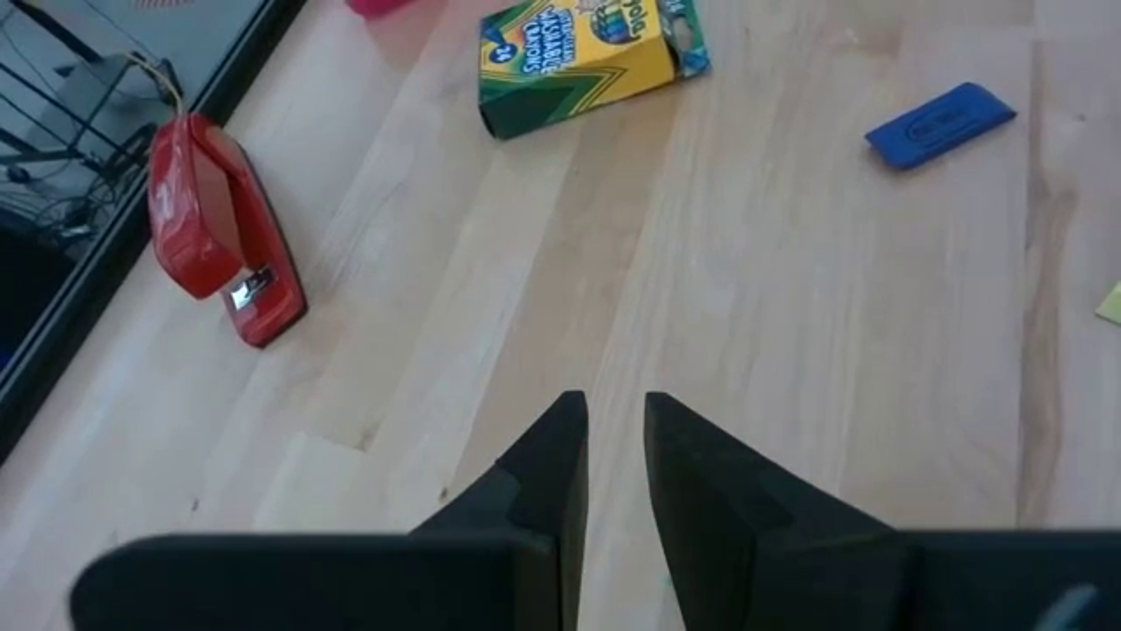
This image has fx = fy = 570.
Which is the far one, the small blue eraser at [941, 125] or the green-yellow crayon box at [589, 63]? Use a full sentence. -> Comparing the small blue eraser at [941, 125] with the green-yellow crayon box at [589, 63], the object at greater depth is the green-yellow crayon box.
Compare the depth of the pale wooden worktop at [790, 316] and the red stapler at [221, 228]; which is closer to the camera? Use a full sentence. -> Of the pale wooden worktop at [790, 316] and the red stapler at [221, 228], the lower depth value goes to the pale wooden worktop.
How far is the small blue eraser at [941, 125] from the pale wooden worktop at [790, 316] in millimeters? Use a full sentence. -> The direct distance between the small blue eraser at [941, 125] and the pale wooden worktop at [790, 316] works out to 96 millimetres.
